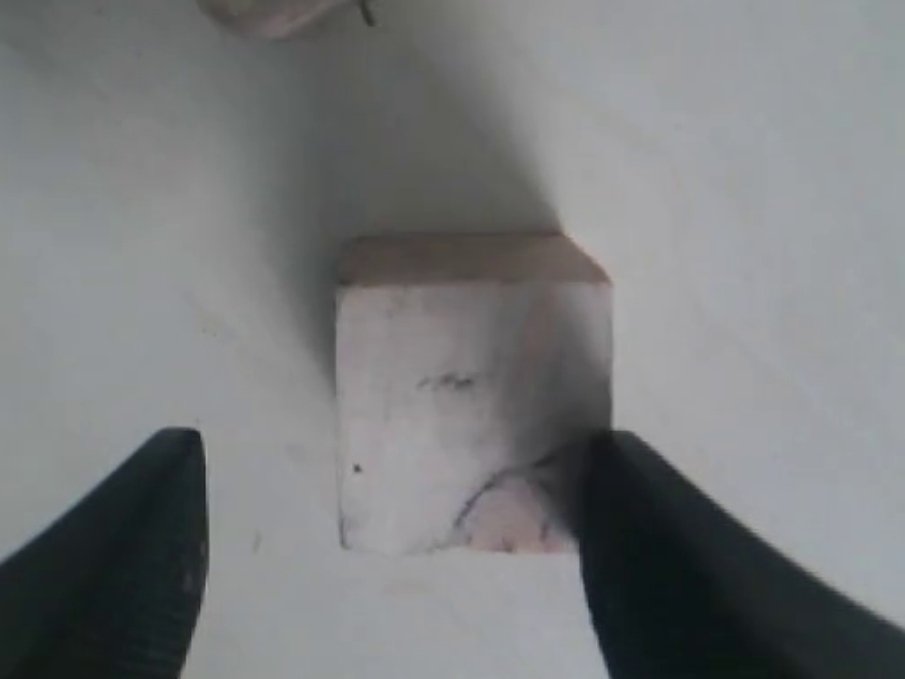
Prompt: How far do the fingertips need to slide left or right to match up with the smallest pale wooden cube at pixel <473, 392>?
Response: 1 centimeter right.

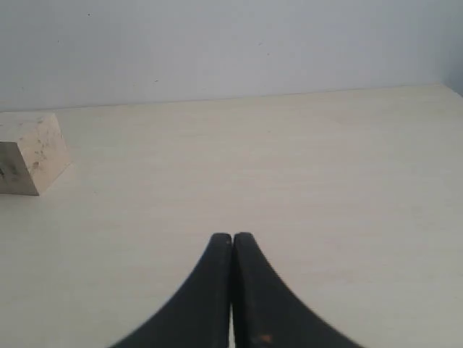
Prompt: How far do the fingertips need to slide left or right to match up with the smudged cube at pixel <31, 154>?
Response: 24 centimeters left.

